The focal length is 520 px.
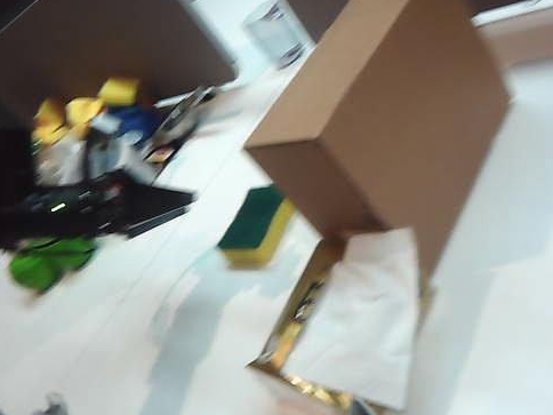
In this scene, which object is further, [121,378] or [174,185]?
[174,185]

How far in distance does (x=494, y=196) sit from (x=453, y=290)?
0.338 feet

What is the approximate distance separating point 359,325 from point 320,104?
16.3 cm

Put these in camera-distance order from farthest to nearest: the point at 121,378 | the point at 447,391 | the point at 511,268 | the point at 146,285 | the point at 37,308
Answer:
the point at 37,308 > the point at 146,285 > the point at 121,378 > the point at 511,268 > the point at 447,391

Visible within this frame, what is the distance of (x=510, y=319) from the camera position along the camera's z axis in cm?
38.1

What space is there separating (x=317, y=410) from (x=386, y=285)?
0.11m

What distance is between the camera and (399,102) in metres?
0.41

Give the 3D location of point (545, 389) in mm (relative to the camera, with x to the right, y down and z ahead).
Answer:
(169, 114, 336)

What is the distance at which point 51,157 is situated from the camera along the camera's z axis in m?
1.18

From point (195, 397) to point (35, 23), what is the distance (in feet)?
3.28

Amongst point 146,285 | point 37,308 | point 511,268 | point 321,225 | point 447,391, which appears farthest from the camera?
point 37,308

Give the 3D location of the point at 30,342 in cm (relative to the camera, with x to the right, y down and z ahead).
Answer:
(-38.5, 21.1, 80.5)

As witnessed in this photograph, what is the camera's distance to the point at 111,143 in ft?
1.83

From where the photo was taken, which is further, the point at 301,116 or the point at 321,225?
the point at 321,225

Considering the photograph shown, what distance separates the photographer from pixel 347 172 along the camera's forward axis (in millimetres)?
375

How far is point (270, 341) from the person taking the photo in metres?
0.41

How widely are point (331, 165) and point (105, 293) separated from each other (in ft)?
1.72

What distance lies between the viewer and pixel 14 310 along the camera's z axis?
0.93m

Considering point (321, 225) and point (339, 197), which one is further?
point (321, 225)

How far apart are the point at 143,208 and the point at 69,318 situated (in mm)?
367

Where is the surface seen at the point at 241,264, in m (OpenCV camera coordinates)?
(-0.042, 0.069, 0.621)

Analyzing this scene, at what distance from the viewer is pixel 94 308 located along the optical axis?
76.1 centimetres

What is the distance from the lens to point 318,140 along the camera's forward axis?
35.7cm
